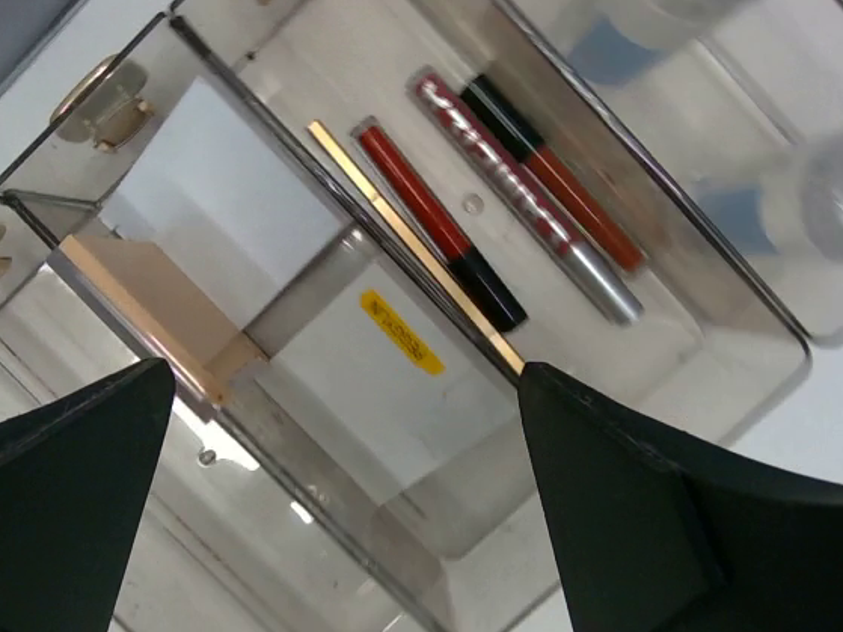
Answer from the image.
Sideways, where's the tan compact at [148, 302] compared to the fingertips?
It comes to 6.0 centimetres left.
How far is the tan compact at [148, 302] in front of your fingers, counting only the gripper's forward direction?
Roughly 3.0 centimetres.
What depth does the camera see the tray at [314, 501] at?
The tray at [314, 501] sits about 19.9 centimetres away.
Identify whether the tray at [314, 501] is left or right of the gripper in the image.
My answer: left.
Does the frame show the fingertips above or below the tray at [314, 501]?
The fingertips appear above the tray at [314, 501] in the frame.
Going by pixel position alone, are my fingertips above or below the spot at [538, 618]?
The fingertips appear above the spot at [538, 618] in the frame.
